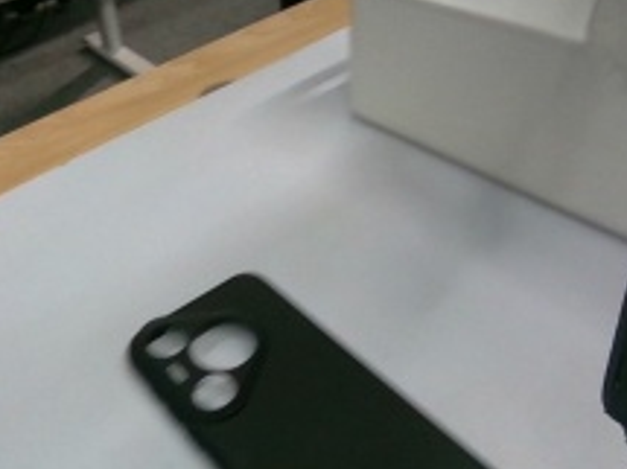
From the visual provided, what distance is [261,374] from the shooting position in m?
0.26

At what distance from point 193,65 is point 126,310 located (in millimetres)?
292

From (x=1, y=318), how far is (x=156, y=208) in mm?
107

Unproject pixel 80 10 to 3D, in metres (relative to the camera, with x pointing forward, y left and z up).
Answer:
(2.087, 0.791, 0.760)

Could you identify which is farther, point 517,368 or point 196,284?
point 196,284

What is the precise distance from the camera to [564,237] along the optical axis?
1.142ft

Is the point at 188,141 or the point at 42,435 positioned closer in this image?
the point at 42,435

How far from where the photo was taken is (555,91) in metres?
0.32

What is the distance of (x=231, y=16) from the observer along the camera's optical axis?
2.05m

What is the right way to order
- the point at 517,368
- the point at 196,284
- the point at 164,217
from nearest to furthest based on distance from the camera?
1. the point at 517,368
2. the point at 196,284
3. the point at 164,217

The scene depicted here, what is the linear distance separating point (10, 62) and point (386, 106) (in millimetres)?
1768

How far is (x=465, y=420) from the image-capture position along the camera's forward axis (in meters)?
0.26

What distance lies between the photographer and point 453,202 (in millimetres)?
369

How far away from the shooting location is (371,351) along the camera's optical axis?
289mm

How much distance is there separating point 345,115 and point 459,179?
0.09 metres

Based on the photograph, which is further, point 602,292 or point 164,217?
point 164,217

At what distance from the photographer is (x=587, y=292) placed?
1.047ft

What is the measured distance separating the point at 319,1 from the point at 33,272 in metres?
0.42

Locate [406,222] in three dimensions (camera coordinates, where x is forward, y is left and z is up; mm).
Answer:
(354, -49, 6)

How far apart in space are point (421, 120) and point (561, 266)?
0.387 ft

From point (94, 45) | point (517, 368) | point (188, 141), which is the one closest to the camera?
point (517, 368)

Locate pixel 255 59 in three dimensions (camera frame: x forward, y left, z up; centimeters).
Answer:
(54.0, 5.1, 14.8)

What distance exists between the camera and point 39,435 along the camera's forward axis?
24.9 centimetres
